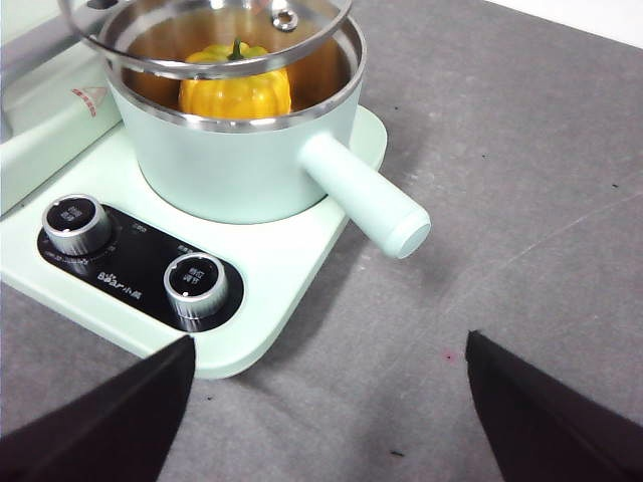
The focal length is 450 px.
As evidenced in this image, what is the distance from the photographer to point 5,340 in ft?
0.967

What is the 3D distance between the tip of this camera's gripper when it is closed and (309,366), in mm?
191

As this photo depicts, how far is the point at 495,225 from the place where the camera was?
39.5 cm

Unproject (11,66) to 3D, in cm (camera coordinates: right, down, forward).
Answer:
(-18.6, -10.1, 26.4)

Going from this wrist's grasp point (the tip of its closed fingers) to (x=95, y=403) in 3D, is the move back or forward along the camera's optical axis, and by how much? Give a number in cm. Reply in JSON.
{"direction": "back", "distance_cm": 3.7}

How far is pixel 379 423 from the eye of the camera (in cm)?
28.7

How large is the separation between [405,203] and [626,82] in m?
0.477

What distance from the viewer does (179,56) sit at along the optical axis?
32.2 cm

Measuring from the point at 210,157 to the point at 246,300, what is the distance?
85 mm

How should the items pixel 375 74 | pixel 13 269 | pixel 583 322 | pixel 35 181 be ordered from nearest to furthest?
pixel 13 269 → pixel 35 181 → pixel 583 322 → pixel 375 74

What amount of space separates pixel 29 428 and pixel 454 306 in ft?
0.994

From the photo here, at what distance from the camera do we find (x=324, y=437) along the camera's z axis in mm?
279

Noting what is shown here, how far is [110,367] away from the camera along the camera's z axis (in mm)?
293

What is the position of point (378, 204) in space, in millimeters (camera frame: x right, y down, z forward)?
(26, -18, 237)

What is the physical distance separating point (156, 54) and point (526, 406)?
309 millimetres

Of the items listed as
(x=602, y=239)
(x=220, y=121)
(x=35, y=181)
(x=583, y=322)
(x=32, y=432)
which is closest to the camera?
(x=32, y=432)

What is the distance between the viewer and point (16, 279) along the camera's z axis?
0.263 m

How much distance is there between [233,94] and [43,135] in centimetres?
12.3

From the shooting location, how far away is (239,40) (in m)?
0.337

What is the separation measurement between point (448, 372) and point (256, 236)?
0.160 m

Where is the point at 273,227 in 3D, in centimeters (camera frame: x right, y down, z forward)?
(-3.7, -0.8, 30.3)

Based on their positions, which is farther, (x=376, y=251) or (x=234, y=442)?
(x=376, y=251)

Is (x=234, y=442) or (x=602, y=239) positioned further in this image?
(x=602, y=239)

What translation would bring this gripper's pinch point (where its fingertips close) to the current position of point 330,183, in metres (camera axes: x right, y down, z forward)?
(-0.001, -0.062, 0.133)

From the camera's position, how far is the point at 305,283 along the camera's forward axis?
28.4 centimetres

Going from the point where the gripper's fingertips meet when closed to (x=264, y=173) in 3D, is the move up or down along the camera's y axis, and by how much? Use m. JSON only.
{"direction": "up", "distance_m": 0.069}

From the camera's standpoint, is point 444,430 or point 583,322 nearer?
point 444,430
